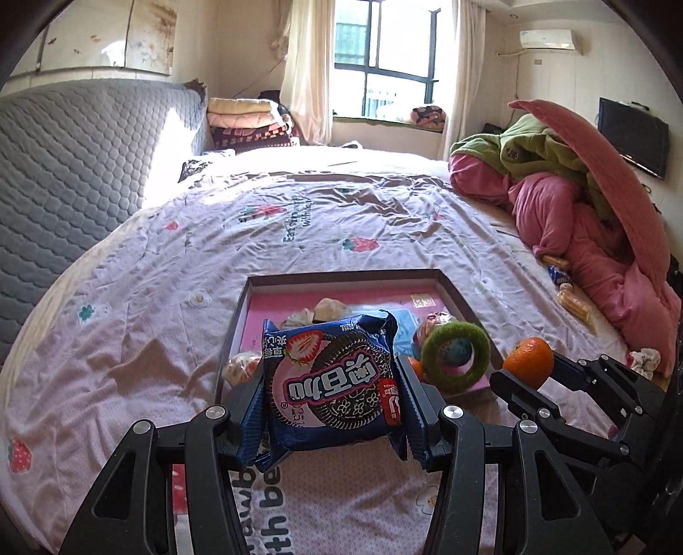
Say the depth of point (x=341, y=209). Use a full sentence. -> Point (x=341, y=209) has a depth from the camera of 64.3 cm.
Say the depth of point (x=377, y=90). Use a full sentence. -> Point (x=377, y=90) has a depth from the camera of 266.1 cm.
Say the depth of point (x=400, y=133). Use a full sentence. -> Point (x=400, y=133) has a depth from the camera of 245.0 cm.
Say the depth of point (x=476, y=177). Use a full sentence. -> Point (x=476, y=177) has a depth from the camera of 81.4 cm.
